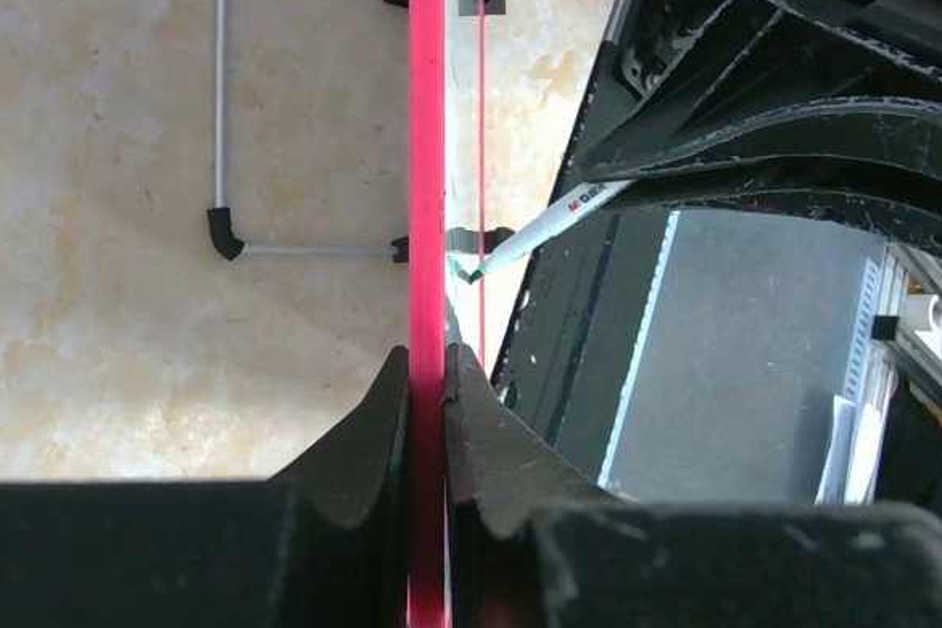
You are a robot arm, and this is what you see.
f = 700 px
The side of the gripper that the marker near (559, 216) is on is the right.
The approach-axis offset between the TCP and the marker near (559, 216) is 9.6 centimeters.
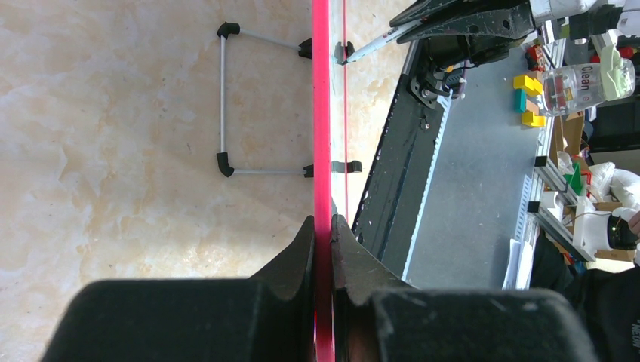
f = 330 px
The side of the gripper that the marker is on is the right.
The approach-axis offset between the TCP and the marker is 21.2 centimeters.
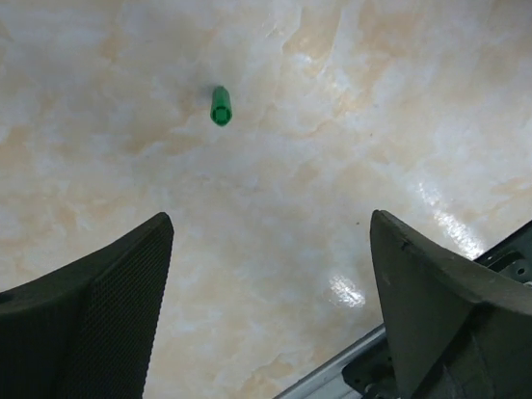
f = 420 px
The side of the gripper that the green marker is on is the left.
The approach-axis offset between the TCP and the green marker is 10.7 centimeters.
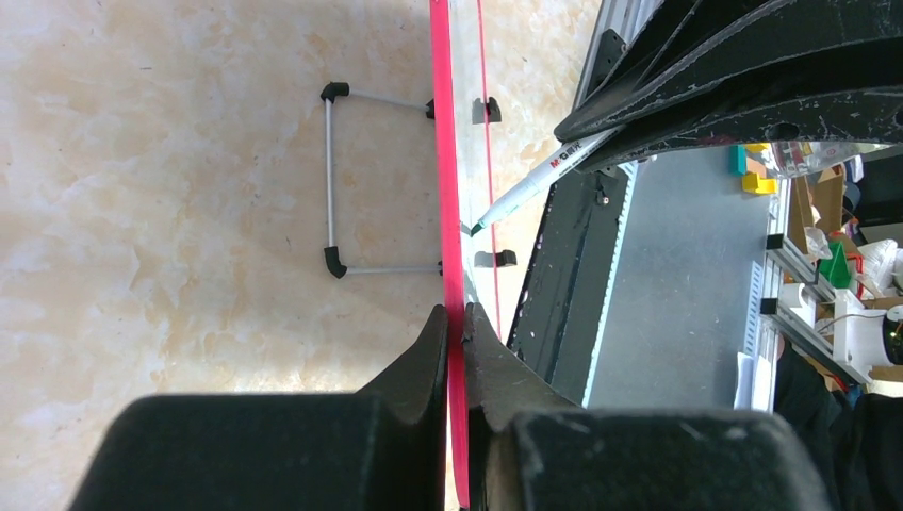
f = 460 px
The side of the gripper that the marker is on is the right.
The approach-axis offset between the TCP and the marker is 7.6 centimeters.
